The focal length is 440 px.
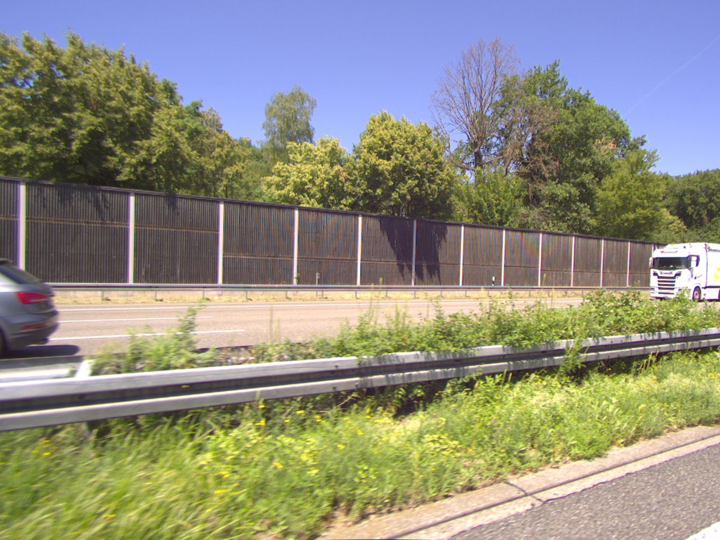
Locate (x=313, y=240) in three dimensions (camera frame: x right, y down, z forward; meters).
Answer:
(-2.63, -1.58, 25.48)

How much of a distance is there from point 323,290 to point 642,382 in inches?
845

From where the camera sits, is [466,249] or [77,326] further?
[466,249]

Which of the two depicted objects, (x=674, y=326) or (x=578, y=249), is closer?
(x=674, y=326)

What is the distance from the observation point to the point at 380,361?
414cm

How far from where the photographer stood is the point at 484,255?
31693 mm

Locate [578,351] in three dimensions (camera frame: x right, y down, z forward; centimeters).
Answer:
(272, 97, 537)

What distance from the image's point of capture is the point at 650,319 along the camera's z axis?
20.0 ft

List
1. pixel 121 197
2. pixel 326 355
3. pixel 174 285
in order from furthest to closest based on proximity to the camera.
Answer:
pixel 121 197, pixel 174 285, pixel 326 355

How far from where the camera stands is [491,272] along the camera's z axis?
3197 centimetres

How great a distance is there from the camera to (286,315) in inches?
531

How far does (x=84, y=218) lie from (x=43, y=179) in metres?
2.10

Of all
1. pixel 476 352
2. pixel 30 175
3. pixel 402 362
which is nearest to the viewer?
pixel 402 362

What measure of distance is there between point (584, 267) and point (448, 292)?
16.1m

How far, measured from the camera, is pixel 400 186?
2667cm

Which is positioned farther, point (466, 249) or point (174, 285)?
point (466, 249)

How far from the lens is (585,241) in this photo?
37.0m

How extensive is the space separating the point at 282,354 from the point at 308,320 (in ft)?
26.5

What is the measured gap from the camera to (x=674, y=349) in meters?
5.91

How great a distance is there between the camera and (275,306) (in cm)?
1646

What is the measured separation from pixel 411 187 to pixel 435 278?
255 inches

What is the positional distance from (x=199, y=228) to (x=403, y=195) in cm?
1193

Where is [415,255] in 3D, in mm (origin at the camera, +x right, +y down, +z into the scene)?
(3611, -895, 28787)
